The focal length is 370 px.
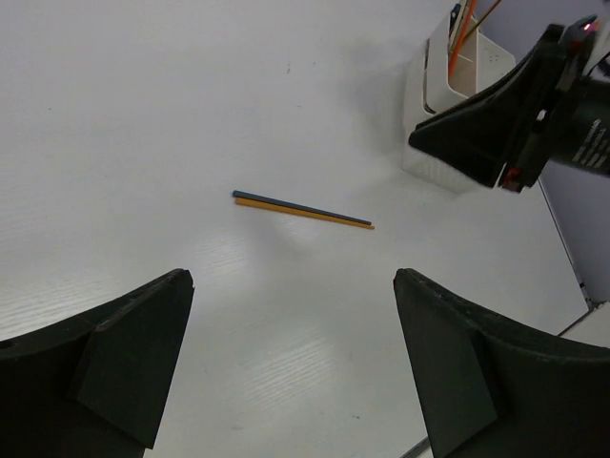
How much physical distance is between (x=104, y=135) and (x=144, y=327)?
1.093 feet

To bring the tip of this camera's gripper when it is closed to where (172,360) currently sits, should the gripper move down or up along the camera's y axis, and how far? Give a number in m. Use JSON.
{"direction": "down", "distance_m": 0.028}

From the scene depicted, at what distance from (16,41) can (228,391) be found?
0.397 m

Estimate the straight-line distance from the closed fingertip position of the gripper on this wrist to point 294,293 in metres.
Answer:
0.282

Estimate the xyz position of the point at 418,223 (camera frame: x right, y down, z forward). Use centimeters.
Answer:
(16.0, -1.5, 53.6)

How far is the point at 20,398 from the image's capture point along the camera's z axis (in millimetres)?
62

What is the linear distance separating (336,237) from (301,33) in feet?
0.951

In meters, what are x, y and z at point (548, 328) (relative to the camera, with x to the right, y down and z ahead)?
(0.401, 0.157, 0.615)

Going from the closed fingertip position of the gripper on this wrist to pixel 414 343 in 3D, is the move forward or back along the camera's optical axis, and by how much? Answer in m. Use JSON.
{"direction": "back", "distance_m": 0.022}

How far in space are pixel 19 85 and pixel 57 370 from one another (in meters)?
0.393

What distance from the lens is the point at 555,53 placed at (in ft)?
0.697

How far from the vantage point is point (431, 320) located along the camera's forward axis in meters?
0.110

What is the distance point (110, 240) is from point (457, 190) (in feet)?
1.583

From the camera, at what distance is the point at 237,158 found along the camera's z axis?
1.415ft

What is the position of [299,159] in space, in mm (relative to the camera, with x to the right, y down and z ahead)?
(-10, -94, 469)

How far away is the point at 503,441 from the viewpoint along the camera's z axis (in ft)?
0.241

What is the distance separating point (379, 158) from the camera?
0.529m

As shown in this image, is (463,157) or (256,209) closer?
(463,157)

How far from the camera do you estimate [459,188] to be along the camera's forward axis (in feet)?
1.870

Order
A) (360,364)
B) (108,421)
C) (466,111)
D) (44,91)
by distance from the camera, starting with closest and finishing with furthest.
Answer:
(108,421)
(466,111)
(44,91)
(360,364)

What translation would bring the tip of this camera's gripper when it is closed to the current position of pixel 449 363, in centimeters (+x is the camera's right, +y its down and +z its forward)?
(4.3, 1.7, -5.3)

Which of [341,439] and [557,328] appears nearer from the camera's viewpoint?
[341,439]

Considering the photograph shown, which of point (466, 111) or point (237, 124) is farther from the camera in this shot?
point (237, 124)

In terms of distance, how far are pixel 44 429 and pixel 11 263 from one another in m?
0.321

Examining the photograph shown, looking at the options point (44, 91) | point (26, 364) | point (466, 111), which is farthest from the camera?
point (44, 91)

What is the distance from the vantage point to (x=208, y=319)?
378 mm

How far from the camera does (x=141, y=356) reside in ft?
0.349
